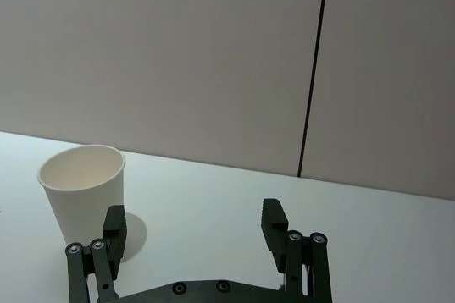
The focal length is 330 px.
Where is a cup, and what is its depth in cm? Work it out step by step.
Location: (81, 190)
Edge pixels: (51, 207), (123, 176)
Size in the image = sqrt((123 - 51)**2 + (207 - 176)**2) = 78 px
Physical size ~ 7.7 cm
Distance from the camera = focal length * physical size / size in the image = 330 * 7.7 / 78 = 32.6 cm
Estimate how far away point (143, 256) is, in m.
0.387
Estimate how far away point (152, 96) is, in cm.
53.4
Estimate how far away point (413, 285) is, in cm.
34.8
